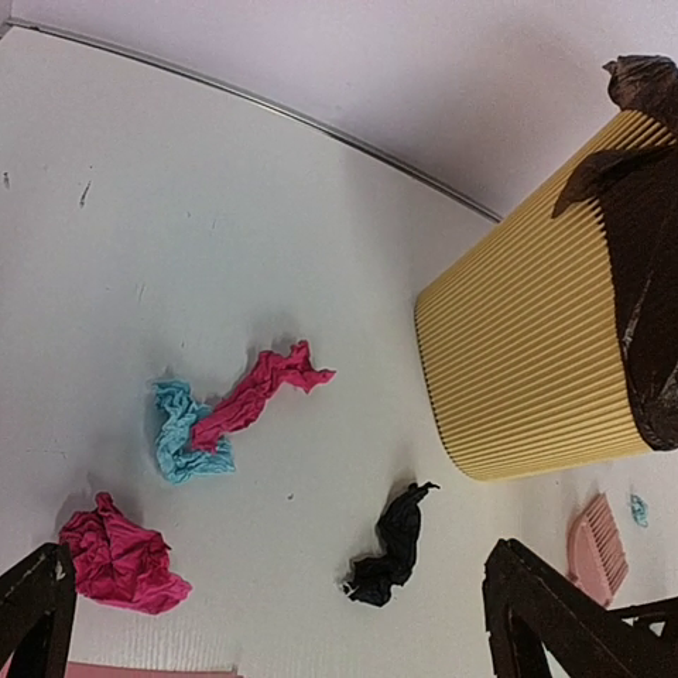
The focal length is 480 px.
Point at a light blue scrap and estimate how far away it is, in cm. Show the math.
Location: (178, 462)
Endpoints: (177, 380), (198, 473)
Apparent size = sqrt((198 - 177)**2 + (473 - 380)**2) = 95 px
Physical size ~ 5.9 cm
Depth = focal length * physical size / apparent size = 480 * 5.9 / 95 = 29.8 cm
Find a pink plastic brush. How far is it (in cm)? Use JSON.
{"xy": [596, 557], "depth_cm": 41.1}
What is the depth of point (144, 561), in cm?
22.0
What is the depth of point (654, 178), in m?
0.208
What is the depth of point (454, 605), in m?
0.323
